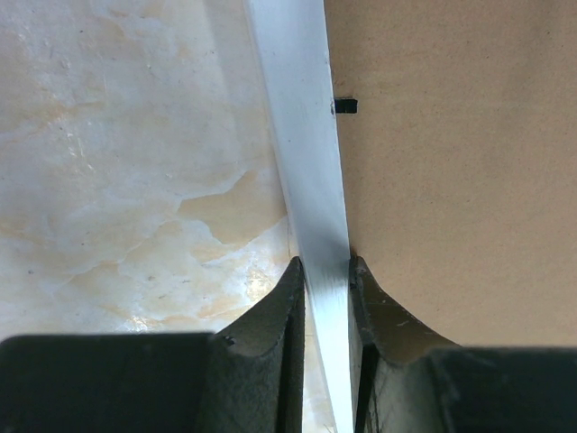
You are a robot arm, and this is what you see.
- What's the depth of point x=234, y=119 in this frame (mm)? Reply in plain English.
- Its depth is about 131 millimeters.
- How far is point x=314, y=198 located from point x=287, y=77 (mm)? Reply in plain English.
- ~41 millimeters
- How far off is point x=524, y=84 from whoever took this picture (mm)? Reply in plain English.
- It's 121 millimeters away.
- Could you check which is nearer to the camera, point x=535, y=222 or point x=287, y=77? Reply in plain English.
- That's point x=287, y=77.
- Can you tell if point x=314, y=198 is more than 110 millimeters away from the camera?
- yes
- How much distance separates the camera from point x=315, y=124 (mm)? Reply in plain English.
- 125 millimeters.
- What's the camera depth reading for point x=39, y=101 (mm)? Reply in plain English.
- About 120 millimeters.
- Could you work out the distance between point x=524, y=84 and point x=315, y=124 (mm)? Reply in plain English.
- roughly 71 millimeters
